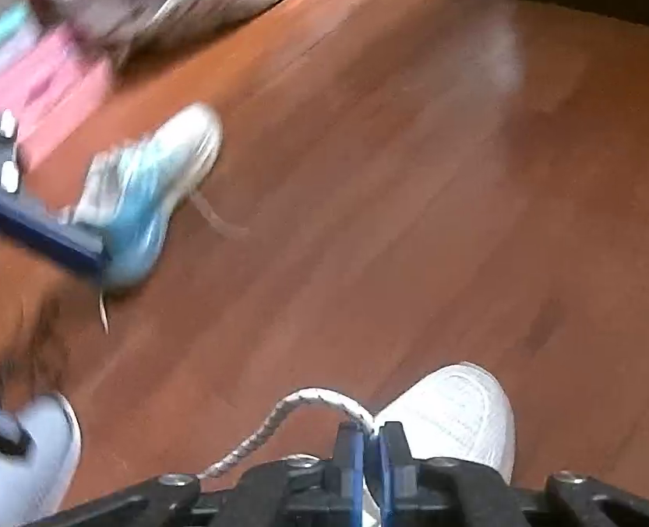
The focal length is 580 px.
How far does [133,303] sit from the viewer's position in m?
0.624

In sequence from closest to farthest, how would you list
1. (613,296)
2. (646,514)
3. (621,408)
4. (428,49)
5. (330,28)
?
(646,514)
(621,408)
(613,296)
(428,49)
(330,28)

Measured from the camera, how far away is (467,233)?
20.41 inches

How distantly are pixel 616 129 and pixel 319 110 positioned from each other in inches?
14.31

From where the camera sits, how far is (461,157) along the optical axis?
1.906 ft

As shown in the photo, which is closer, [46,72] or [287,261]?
[287,261]

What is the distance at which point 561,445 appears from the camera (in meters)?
0.373

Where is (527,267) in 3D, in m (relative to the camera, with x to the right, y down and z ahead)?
(0.172, 0.002, 0.473)

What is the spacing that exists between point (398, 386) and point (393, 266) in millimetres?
121

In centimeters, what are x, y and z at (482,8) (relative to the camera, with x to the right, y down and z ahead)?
(21.9, -36.8, 75.3)

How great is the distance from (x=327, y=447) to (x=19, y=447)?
31.7 cm

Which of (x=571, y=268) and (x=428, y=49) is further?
(x=428, y=49)

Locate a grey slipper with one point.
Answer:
(40, 462)

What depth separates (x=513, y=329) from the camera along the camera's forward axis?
443 mm

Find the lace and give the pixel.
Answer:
(329, 398)

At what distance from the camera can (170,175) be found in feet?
2.188

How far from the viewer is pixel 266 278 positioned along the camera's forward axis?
0.574 meters

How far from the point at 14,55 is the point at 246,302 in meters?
0.724

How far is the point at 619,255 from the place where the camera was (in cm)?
44.6
